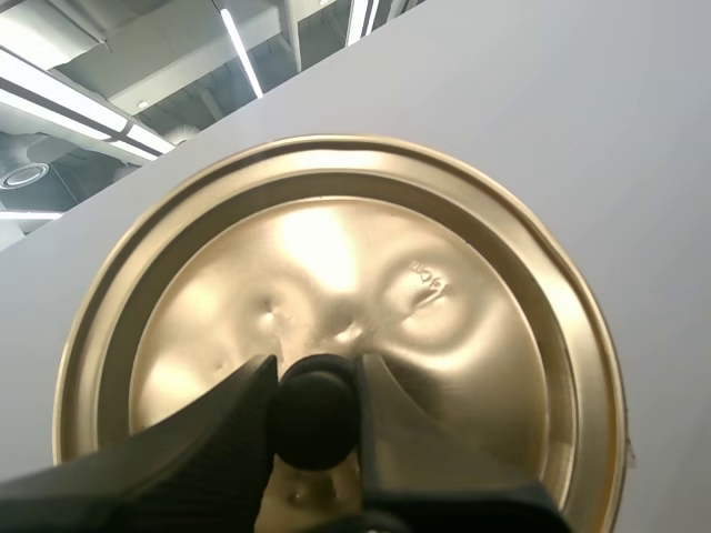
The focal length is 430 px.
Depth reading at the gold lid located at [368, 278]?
14.3 cm
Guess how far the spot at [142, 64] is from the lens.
186.4 cm
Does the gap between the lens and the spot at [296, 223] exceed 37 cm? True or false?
False
